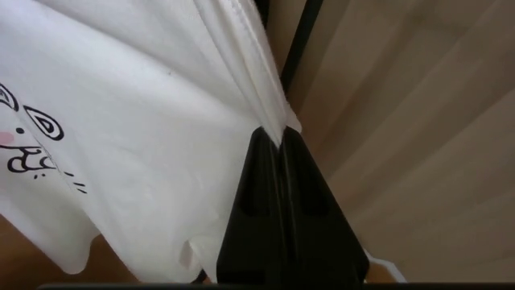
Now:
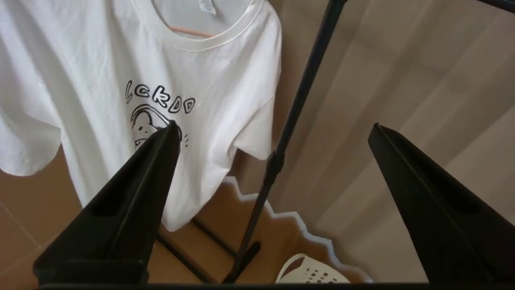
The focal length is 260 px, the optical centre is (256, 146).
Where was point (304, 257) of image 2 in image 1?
hidden
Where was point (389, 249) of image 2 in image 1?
[385, 219]
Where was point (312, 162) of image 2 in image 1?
[310, 130]
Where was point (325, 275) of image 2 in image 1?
hidden
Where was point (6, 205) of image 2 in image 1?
out of view
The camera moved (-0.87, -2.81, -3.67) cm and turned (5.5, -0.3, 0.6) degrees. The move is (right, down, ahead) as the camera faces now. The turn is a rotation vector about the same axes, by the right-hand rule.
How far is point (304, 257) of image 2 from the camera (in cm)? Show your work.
In image 1: hidden, so can't triangulate
Depth by eye ≈ 87.4 cm
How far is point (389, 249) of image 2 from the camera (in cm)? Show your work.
In image 1: (385, 219)
Lens distortion: small
Without the rotation = (385, 219) rotated by (-5.5, 0.3, -0.6) degrees = (392, 246)
Parallax in x = 392 - 389 = 3 px, too small to triangulate
Depth by eye ≈ 101.8 cm
